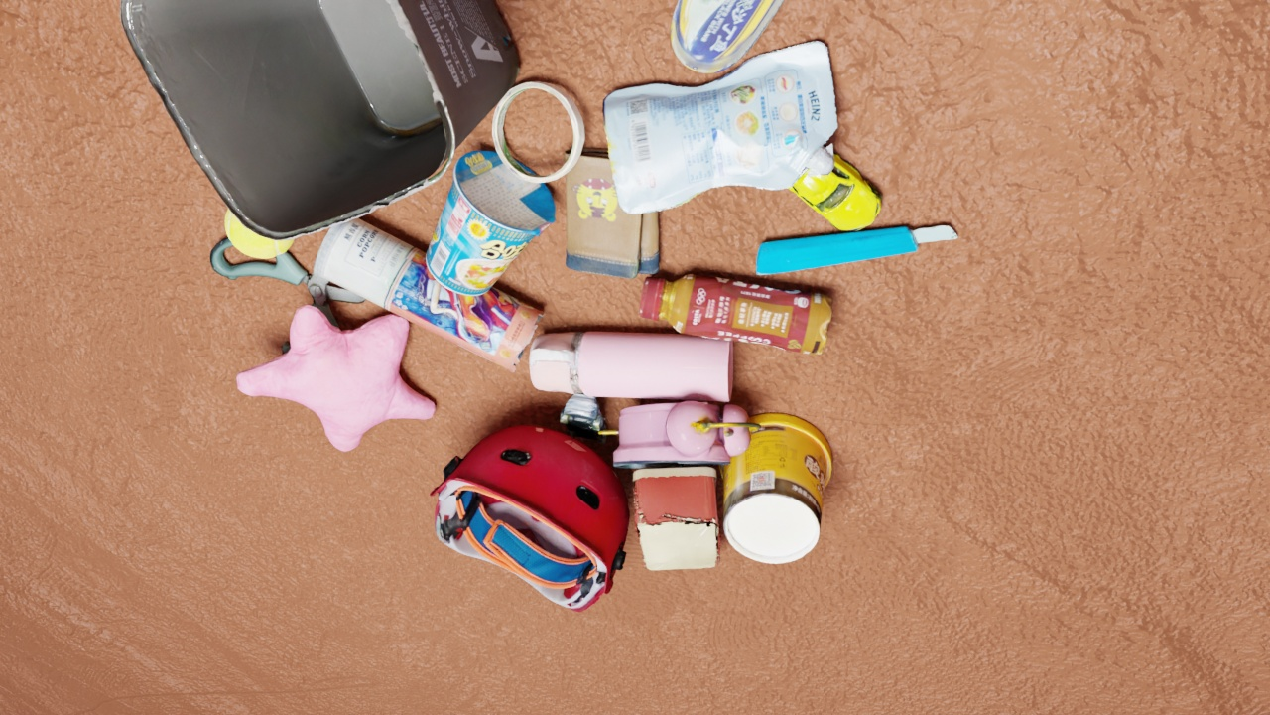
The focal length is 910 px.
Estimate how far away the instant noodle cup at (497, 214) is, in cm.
83.8
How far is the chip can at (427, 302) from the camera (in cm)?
89.4
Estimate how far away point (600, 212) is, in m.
0.819
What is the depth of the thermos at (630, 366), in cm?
89.2
